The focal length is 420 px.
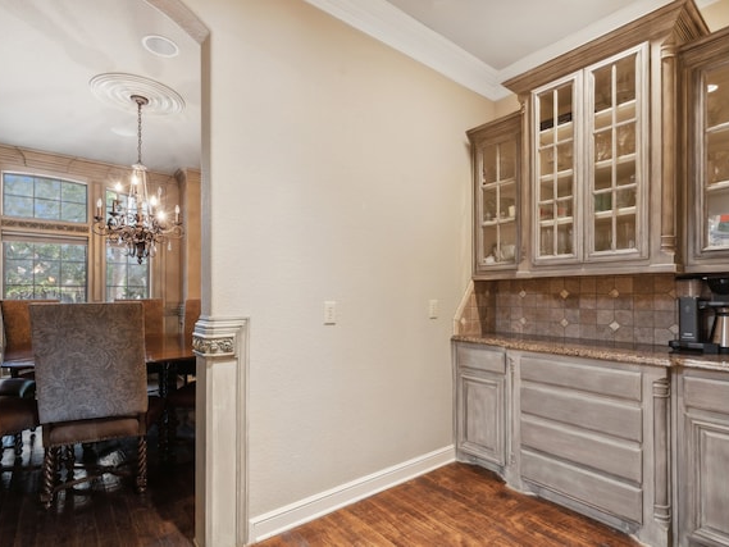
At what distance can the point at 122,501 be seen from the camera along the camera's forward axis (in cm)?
242

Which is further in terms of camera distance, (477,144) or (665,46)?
(477,144)

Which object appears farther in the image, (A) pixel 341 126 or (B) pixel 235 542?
(A) pixel 341 126

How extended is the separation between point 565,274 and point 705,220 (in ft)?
2.35

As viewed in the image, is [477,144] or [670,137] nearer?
[670,137]

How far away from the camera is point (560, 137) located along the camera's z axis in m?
2.67

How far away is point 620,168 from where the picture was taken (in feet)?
7.90

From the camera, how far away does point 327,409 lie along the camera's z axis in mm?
2370

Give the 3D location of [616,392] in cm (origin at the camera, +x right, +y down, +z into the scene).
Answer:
(131, 62, 221)

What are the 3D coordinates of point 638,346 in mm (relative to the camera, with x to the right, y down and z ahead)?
(1619, 432, 2513)

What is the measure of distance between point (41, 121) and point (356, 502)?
456 cm

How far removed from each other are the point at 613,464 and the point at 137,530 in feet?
8.20

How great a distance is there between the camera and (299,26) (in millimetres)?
2271

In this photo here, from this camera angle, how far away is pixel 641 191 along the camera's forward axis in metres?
2.30

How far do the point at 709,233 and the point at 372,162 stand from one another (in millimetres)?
1837

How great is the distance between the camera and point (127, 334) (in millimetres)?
2427

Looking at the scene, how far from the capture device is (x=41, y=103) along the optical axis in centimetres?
364

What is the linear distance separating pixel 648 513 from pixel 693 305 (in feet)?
3.54

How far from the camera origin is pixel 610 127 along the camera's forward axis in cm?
242

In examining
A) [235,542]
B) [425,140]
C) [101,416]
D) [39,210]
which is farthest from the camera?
[39,210]

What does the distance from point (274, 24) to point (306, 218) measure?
1015 millimetres

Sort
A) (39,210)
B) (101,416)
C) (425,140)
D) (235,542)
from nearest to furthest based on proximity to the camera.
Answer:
(235,542)
(101,416)
(425,140)
(39,210)

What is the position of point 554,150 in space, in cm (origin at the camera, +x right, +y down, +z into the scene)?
(121, -79, 270)
